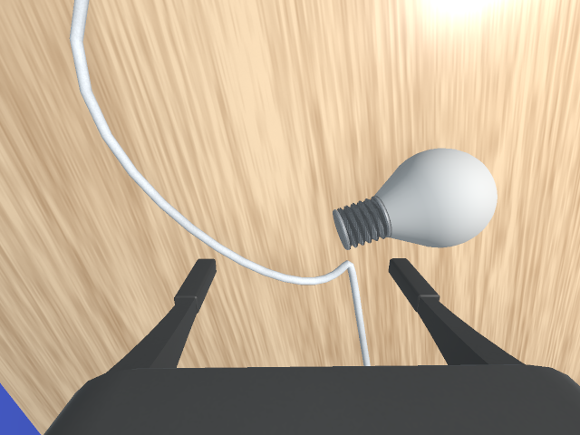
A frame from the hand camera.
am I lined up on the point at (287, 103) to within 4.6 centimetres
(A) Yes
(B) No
B
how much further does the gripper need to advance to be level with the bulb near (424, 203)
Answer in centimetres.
0.6 centimetres
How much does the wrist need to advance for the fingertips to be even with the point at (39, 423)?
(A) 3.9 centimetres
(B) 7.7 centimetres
A
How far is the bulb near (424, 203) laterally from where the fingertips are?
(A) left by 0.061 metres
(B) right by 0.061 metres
B
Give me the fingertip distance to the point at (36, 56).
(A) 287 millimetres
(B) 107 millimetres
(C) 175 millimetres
C
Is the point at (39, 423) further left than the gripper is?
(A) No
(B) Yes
B
